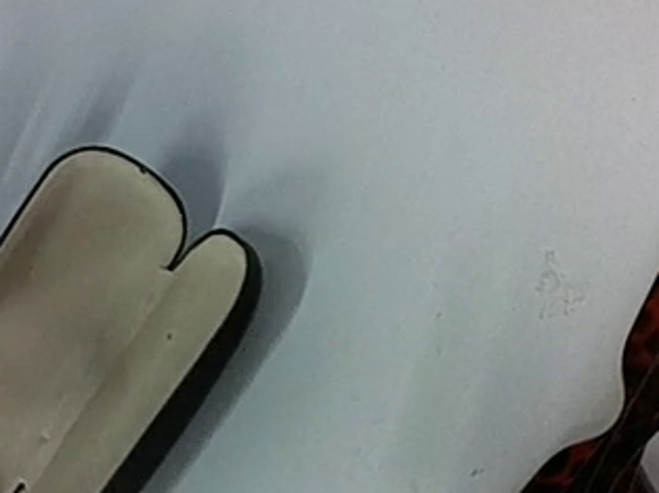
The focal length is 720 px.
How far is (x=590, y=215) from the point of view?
20.8 centimetres

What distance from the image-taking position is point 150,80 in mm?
339

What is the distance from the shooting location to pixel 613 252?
7.89 inches

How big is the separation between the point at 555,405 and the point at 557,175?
0.07m

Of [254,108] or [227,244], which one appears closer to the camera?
[227,244]

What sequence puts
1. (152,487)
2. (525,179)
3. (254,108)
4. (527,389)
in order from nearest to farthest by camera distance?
(527,389)
(525,179)
(152,487)
(254,108)

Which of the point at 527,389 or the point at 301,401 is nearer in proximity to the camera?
the point at 527,389

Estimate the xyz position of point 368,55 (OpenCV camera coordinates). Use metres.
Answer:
(0.016, -0.074, 0.275)

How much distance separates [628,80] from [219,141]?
163 mm

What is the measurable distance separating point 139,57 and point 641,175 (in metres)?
0.25

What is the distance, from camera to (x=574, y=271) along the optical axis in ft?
0.67

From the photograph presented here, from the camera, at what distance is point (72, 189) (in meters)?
0.26

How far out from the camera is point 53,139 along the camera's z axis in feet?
1.20

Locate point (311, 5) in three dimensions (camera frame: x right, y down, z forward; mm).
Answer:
(-6, -104, 302)

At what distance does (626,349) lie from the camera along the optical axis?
187mm

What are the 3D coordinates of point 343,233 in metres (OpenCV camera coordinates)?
(0.005, -0.004, 0.250)

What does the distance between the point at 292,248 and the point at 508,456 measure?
108 millimetres

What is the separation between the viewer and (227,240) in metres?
0.26

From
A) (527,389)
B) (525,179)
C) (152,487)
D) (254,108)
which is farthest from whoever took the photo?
(254,108)

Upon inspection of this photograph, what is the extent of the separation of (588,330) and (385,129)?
104 mm

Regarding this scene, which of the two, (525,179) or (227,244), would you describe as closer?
(525,179)

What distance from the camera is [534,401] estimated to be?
0.20 meters

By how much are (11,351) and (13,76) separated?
23.6 cm
